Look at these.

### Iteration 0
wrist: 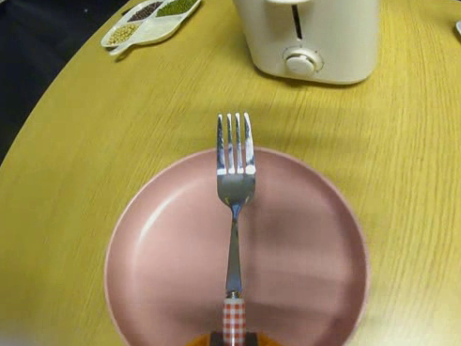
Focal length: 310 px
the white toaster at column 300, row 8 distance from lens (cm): 21.0

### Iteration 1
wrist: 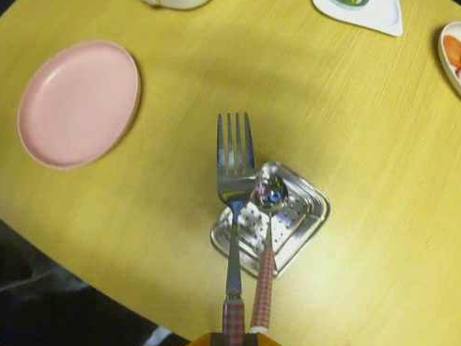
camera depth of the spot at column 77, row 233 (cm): 38.0

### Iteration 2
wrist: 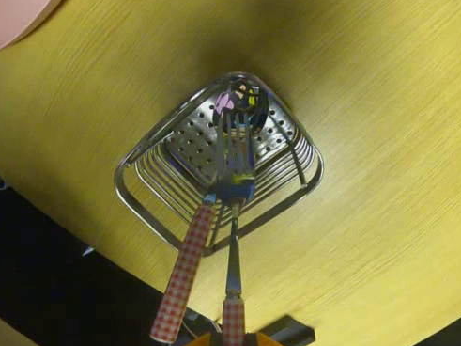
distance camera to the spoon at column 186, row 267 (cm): 15.2
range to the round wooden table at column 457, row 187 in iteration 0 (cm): 20.9
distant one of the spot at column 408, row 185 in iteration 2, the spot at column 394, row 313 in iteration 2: spot at column 394, row 313 in iteration 2

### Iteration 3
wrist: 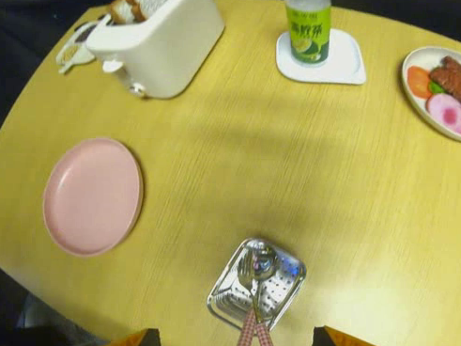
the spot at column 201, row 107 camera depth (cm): 49.3
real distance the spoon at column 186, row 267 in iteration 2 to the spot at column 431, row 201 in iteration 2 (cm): 22.3
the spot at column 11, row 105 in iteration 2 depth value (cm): 25.0
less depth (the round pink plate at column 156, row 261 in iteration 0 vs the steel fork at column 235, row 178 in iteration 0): steel fork
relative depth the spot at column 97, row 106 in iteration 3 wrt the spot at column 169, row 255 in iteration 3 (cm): 14.7
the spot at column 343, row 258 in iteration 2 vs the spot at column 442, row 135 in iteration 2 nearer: spot at column 442, row 135 in iteration 2
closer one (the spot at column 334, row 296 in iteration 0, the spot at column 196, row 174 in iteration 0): spot at column 334, row 296 in iteration 0
